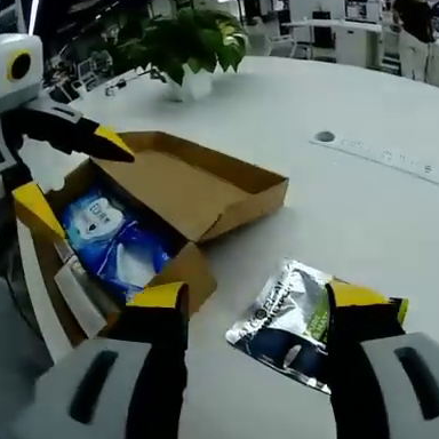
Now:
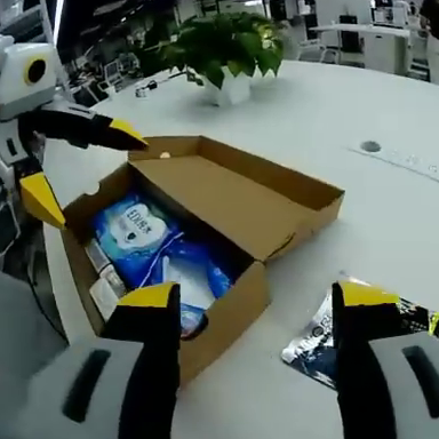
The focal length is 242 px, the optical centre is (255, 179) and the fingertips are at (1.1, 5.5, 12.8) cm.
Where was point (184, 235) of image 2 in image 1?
[137, 224]
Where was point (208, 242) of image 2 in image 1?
[156, 229]
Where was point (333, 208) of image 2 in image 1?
[275, 194]
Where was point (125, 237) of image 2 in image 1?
[86, 228]
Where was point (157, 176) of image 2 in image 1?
[114, 170]
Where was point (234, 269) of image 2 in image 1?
[175, 251]
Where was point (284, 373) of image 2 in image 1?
[229, 354]
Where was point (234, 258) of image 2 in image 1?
[175, 242]
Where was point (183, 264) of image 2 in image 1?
[135, 250]
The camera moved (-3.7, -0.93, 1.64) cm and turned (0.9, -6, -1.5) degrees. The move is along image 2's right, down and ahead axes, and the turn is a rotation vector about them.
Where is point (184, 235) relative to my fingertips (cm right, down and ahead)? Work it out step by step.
Same point in image 1: (137, 224)
Lens distortion: too large to triangulate
Estimated depth ≈ 26.9 cm
Right of the camera ≈ -8.2 cm
Down from the camera ≈ 6.5 cm
From the fingertips = (right, down, depth) − fingertips = (-8.2, 6.5, 26.9) − (1.1, 5.5, 12.8) = (-9.3, 1.0, 14.1) cm
Between the fingers? no
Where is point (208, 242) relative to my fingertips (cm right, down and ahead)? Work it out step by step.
Same point in image 1: (156, 229)
Lens distortion: too large to triangulate
Estimated depth ≈ 24.7 cm
Right of the camera ≈ -4.9 cm
Down from the camera ≈ 6.7 cm
From the fingertips = (right, down, depth) − fingertips = (-4.9, 6.7, 24.7) − (1.1, 5.5, 12.8) = (-6.0, 1.2, 11.9) cm
Between the fingers? no
